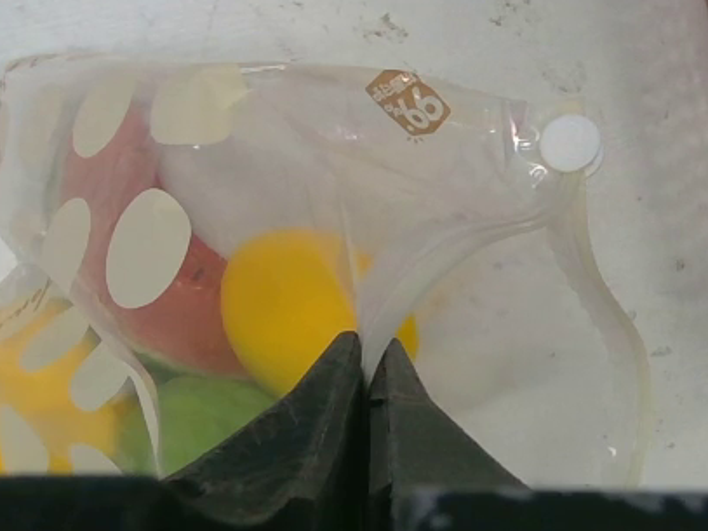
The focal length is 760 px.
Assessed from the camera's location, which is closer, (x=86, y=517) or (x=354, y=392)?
(x=86, y=517)

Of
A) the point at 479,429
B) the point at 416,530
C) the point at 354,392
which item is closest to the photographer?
the point at 416,530

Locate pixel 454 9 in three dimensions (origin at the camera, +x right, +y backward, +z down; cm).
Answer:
(5.1, -37.3, -12.8)

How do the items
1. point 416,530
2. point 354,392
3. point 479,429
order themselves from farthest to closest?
point 479,429 > point 354,392 > point 416,530

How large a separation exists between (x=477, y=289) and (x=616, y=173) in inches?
3.69

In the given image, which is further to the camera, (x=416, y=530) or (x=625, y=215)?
(x=625, y=215)

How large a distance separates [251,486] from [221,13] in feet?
1.06

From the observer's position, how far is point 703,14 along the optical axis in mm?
386

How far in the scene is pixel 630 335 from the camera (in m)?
0.36

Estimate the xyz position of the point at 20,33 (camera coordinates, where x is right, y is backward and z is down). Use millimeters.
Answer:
(-153, -354, -107)

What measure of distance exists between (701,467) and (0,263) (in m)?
0.34

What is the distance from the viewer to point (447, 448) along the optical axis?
0.09 metres

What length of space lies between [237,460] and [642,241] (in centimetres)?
32.7

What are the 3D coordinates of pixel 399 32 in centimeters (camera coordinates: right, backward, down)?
(2.3, -37.0, -11.5)

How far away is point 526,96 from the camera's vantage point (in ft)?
1.22

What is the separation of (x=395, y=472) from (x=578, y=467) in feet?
0.99

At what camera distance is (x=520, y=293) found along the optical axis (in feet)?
1.18

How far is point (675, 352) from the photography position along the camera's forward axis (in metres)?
0.36

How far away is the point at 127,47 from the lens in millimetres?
357

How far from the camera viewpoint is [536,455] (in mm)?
352

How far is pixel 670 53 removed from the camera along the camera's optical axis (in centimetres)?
38.1

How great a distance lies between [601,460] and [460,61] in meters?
0.21
